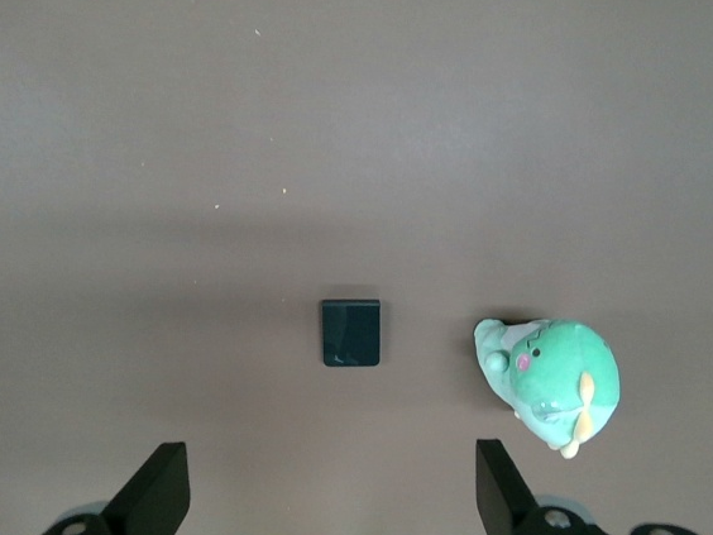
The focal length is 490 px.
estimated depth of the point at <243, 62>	56.0 cm
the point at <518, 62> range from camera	55.6 cm
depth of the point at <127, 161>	58.2 cm
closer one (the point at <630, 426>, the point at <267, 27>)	the point at <267, 27>
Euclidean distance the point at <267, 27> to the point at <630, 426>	67.9 cm
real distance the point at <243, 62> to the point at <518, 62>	31.5 cm
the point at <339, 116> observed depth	57.0 cm
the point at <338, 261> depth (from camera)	60.4 cm
